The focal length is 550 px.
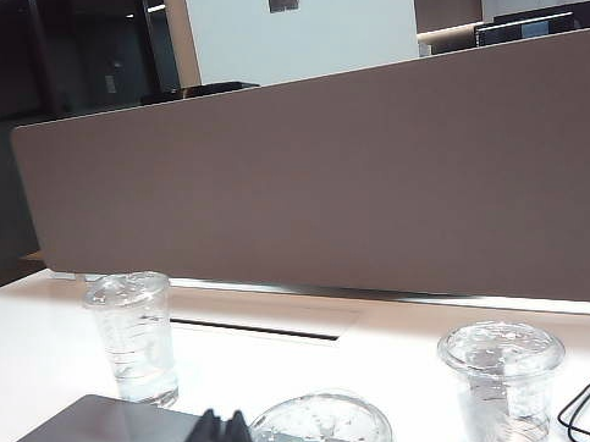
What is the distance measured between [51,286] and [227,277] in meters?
0.464

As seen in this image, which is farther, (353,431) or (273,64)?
(273,64)

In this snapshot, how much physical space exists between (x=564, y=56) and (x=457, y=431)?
16.29 inches

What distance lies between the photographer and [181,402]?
64.5cm

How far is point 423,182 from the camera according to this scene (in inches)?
29.24

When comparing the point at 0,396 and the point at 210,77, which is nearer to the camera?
the point at 0,396

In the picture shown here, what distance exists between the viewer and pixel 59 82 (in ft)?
12.264

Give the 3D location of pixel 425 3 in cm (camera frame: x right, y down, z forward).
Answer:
(133.1, -222.5, 572.3)

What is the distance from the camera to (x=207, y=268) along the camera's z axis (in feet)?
3.259

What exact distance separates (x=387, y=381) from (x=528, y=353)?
0.217 meters

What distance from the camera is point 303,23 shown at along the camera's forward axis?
93.29 inches

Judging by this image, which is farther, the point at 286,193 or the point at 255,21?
the point at 255,21

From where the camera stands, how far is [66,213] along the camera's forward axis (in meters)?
1.141

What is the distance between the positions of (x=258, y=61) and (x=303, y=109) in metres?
1.655

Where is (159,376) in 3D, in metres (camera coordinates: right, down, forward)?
(-0.154, 0.176, 0.627)

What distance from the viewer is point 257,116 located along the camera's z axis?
837mm

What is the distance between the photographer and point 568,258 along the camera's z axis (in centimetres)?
68.5
